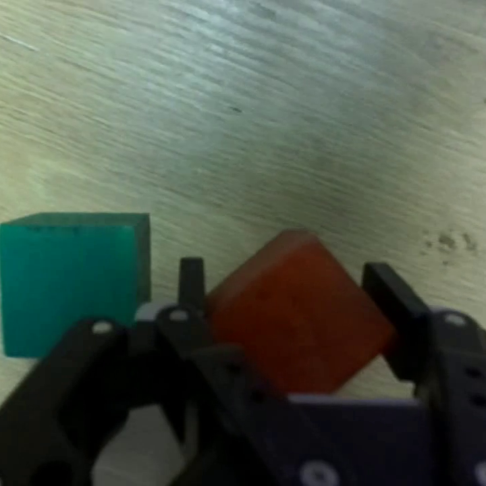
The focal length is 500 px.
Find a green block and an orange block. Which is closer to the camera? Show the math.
Green block: pixel (73, 255), depth ~ 17.0 cm
Orange block: pixel (289, 308), depth ~ 14.1 cm
Compare the depths: 14.1 < 17.0
Closer to the camera: orange block
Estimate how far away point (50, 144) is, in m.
0.216
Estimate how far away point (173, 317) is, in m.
0.124
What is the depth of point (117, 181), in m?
0.217
